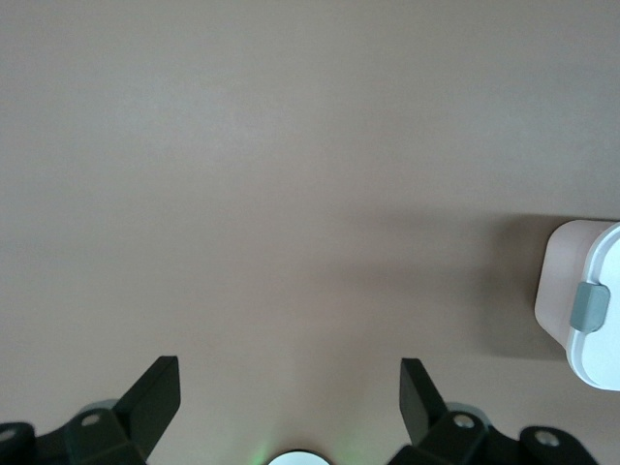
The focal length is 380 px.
At what distance from the camera does point (439, 239) appear? Answer in a sentence.
=> The estimated depth of point (439, 239) from the camera is 623 millimetres.
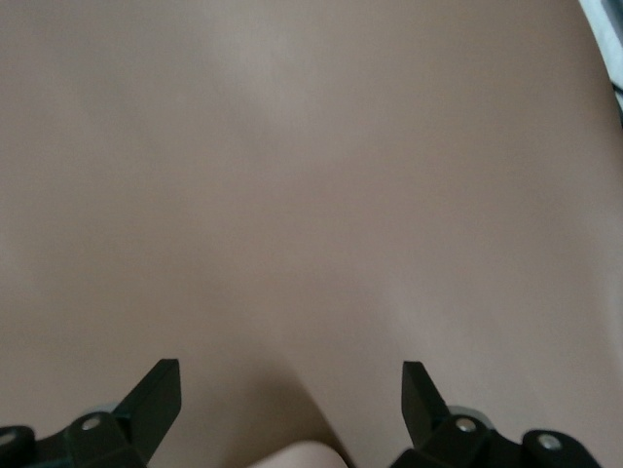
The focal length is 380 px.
At what distance from the camera does point (603, 218) appear? Answer in a sentence.
=> The estimated depth of point (603, 218) from the camera is 418 millimetres.
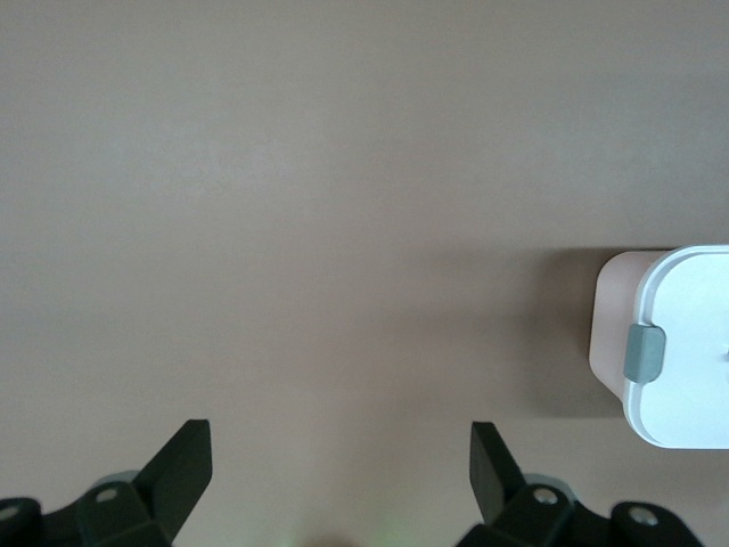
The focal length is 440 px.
At what distance from the camera does point (636, 105) appear? Answer in a sentence.
=> The estimated depth of point (636, 105) from the camera is 585 millimetres.
